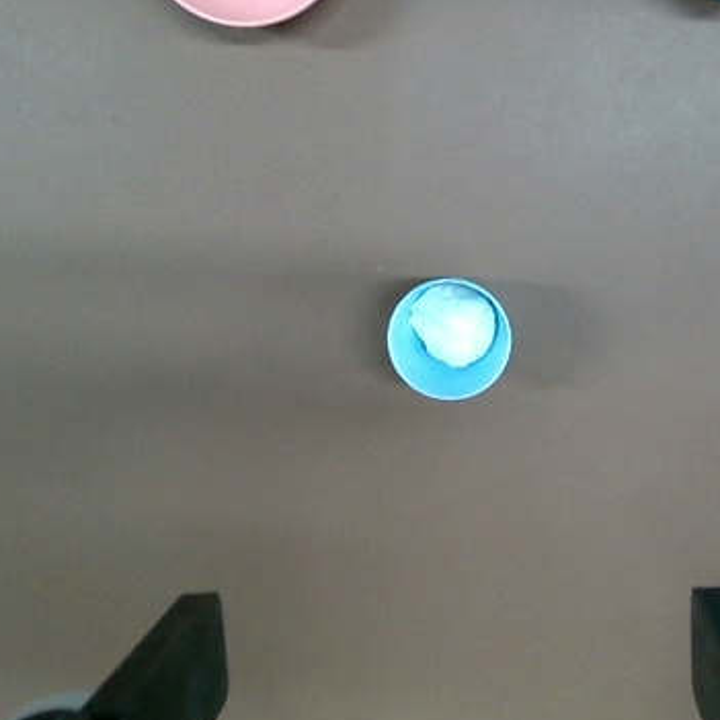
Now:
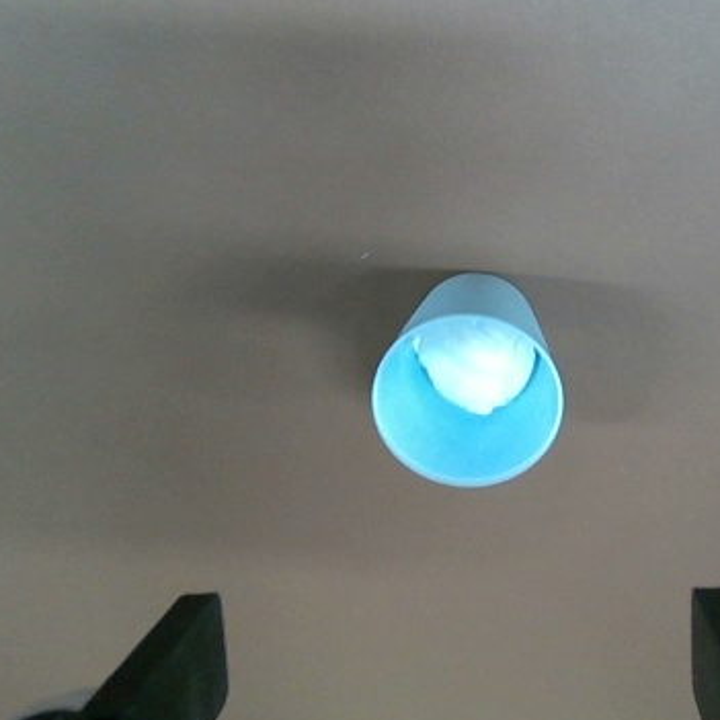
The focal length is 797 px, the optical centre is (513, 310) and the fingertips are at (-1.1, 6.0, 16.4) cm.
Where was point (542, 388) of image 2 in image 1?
[501, 348]
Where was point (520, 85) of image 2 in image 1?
[479, 153]
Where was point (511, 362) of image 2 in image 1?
[478, 332]
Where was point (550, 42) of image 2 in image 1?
[498, 125]
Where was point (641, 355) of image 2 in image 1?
[566, 337]
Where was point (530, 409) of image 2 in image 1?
[490, 356]
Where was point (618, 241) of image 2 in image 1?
[548, 254]
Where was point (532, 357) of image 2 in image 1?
[493, 323]
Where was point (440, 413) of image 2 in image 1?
[431, 365]
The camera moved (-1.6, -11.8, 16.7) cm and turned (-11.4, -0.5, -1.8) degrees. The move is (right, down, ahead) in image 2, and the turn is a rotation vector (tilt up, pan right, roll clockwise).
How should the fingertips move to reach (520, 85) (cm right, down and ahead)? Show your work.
Match in image 1: (479, 153)
Lens distortion: small
Without the rotation = (479, 153) rotated by (11.4, 0.5, 1.8) degrees = (492, -22)
Parallax in y = -22 - 85 = -107 px
Pixels from centre = -22 - 310 = -332 px
Depth = (focal length × move down - pixels from centre × move ahead) / parallax = (797 × (-11.8) - (-332) × 16.7) / (-107) = (-9404.6 - (-5544.4)) / (-107) = -3860.2 / (-107) = 36.1 cm
Right of the camera = (x - centre x) × depth / focal length = (520 - 513) × 36.1 / 797 = 0.3 cm
Down from the camera = (y - centre y) × depth / focal length = (85 - 310) × 36.1 / 797 = -10.2 cm
Offset = (right, down, depth) - fingertips = (0.3, -10.2, 36.1) - (-1.1, 6.0, 16.4) = (1.4, -16.2, 19.7) cm
Between the fingers? no
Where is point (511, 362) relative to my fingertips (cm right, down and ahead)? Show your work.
Match in image 1: (478, 332)
Lens distortion: small
Without the rotation = (478, 332) rotated by (11.4, 0.5, 1.8) degrees = (486, 171)
Parallax in y = 171 - 362 = -191 px
Pixels from centre = 171 - 310 = -139 px
Depth = (focal length × move down - pixels from centre × move ahead) / parallax = (797 × (-11.8) - (-139) × 16.7) / (-191) = (-9404.6 - (-2321.3)) / (-191) = -7083.3 / (-191) = 37.1 cm
Right of the camera = (x - centre x) × depth / focal length = (511 - 513) × 37.1 / 797 = -0.1 cm
Down from the camera = (y - centre y) × depth / focal length = (362 - 310) × 37.1 / 797 = 2.4 cm
Offset = (right, down, depth) - fingertips = (-0.1, 2.4, 37.1) - (-1.1, 6.0, 16.4) = (1.0, -3.6, 20.7) cm
Between the fingers? no
